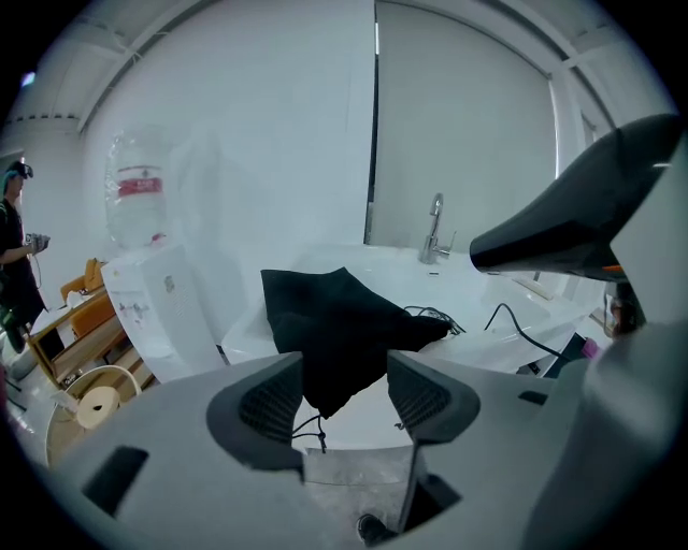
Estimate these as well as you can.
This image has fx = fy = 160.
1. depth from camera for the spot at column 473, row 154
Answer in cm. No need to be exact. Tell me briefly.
59 cm or so.
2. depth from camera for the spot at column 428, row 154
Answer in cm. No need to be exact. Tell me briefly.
61 cm or so.
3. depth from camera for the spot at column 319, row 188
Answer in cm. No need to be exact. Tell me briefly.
57 cm or so.
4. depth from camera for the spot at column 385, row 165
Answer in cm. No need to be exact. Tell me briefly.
64 cm or so.
